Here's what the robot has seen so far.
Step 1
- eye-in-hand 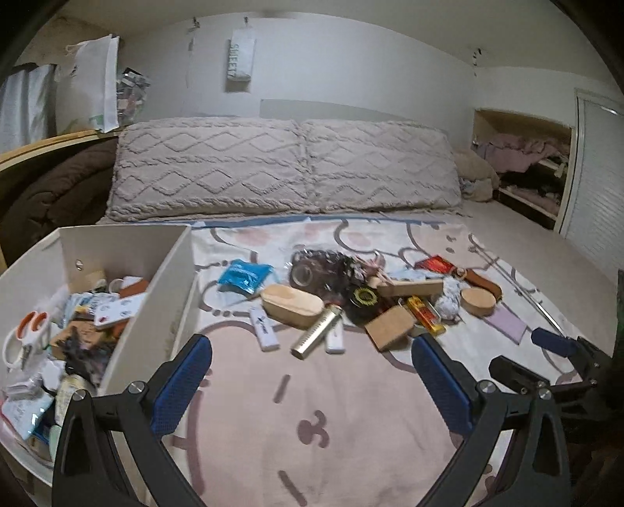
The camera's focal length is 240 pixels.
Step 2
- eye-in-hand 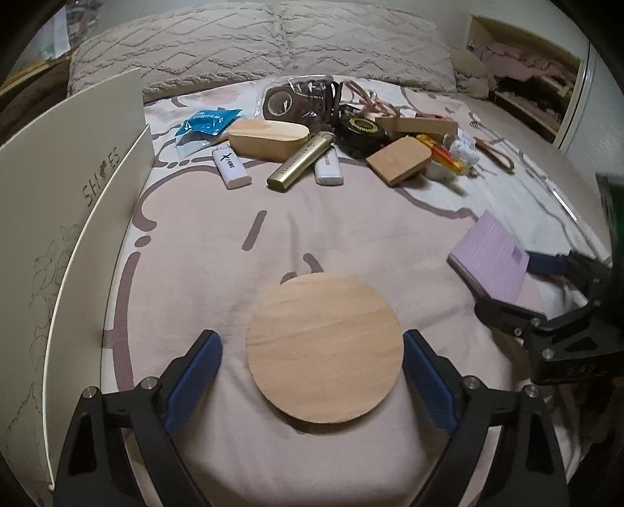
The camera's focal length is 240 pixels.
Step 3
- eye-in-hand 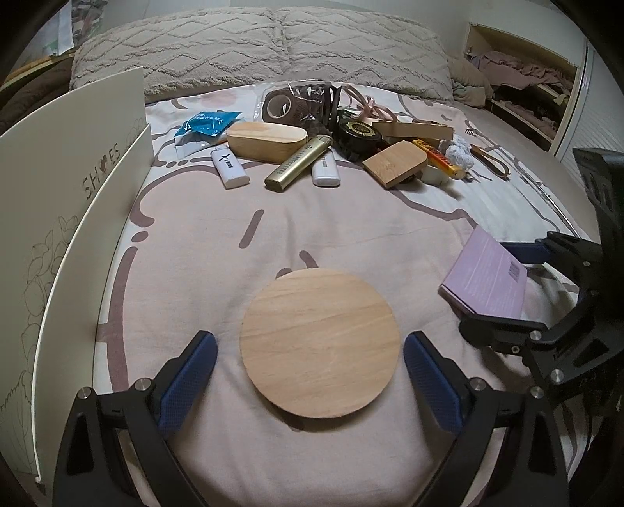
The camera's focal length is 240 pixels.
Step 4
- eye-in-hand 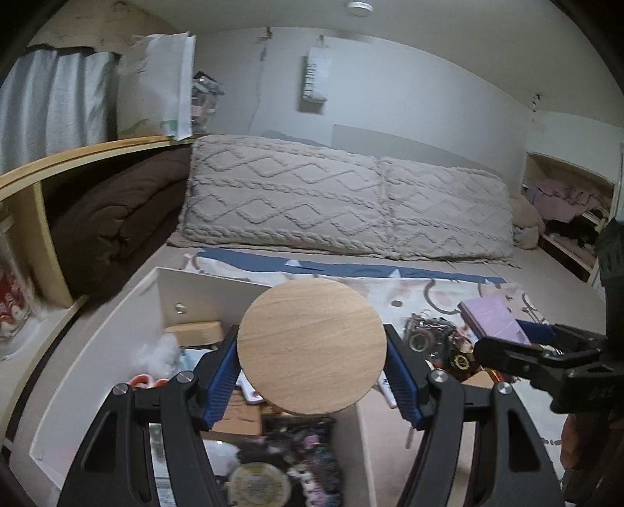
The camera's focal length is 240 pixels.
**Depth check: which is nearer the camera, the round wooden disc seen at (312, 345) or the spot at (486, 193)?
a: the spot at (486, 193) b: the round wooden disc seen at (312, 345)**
b

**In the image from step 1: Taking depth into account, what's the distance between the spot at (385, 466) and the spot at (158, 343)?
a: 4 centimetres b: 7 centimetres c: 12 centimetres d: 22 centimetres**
d

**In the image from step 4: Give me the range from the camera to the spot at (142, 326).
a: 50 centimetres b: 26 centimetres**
b

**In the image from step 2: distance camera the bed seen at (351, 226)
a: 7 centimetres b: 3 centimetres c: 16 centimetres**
c

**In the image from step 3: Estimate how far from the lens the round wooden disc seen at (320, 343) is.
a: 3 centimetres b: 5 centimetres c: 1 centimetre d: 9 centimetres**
d

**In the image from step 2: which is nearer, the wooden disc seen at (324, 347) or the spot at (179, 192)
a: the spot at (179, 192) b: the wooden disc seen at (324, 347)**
b

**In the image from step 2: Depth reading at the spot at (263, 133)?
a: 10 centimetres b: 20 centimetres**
b

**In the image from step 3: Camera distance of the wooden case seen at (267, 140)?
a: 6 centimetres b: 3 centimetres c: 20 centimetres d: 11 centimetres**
c

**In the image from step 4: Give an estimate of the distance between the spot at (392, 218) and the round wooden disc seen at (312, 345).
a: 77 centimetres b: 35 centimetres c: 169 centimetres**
a

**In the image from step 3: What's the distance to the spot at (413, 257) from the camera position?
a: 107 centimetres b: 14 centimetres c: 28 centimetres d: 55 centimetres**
b

